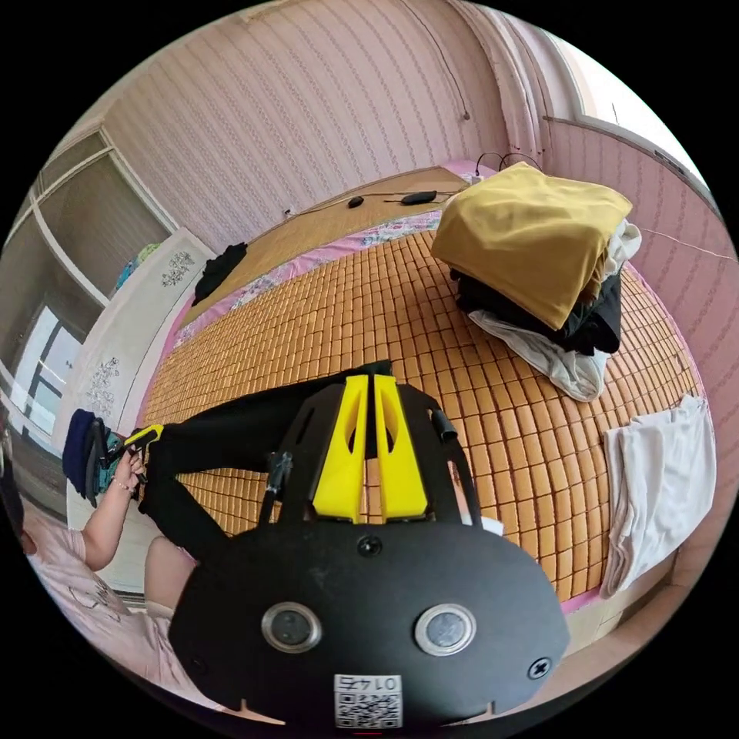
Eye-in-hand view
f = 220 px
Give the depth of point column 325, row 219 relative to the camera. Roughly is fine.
approximately 94 centimetres

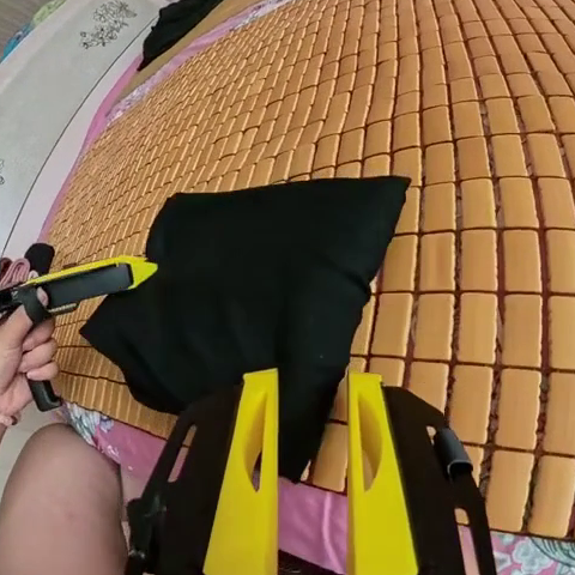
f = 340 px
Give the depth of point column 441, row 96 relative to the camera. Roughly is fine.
approximately 26 centimetres

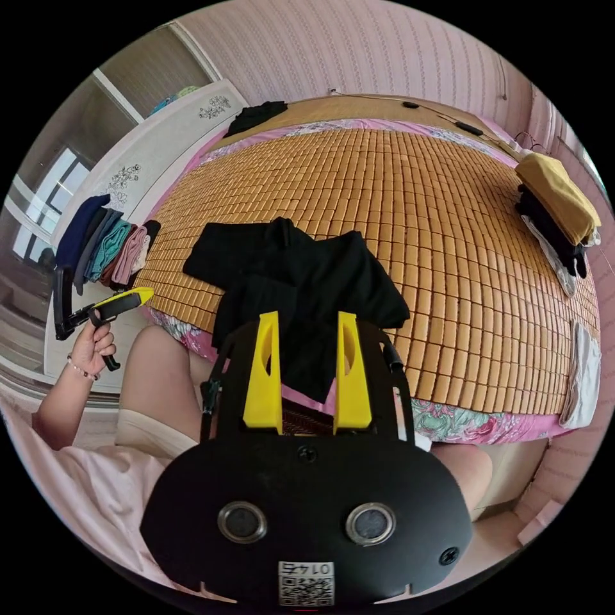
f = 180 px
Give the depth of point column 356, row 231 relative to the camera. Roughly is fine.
approximately 33 centimetres

